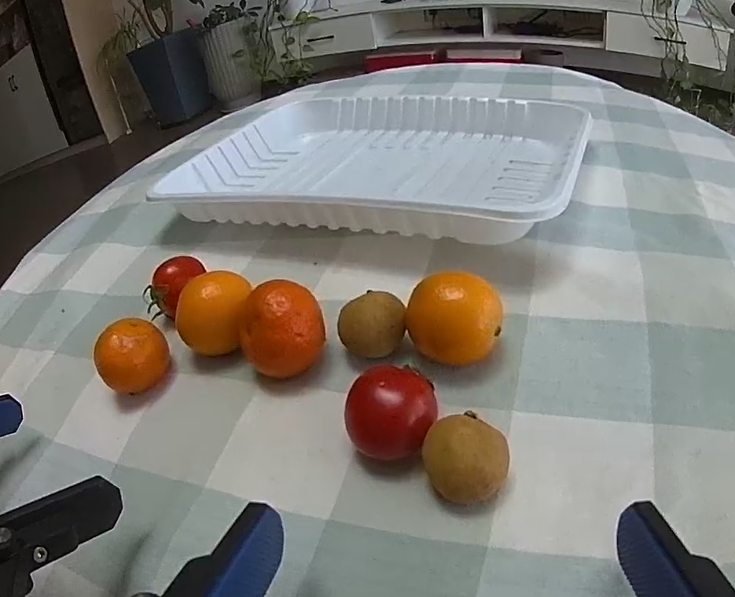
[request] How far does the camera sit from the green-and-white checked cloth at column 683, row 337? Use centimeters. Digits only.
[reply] 16.8
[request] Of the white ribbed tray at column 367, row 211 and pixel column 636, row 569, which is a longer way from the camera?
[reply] white ribbed tray at column 367, row 211
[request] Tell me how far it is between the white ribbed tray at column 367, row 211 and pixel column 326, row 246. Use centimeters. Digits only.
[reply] 4.1
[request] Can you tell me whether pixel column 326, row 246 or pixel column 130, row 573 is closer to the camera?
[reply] pixel column 130, row 573
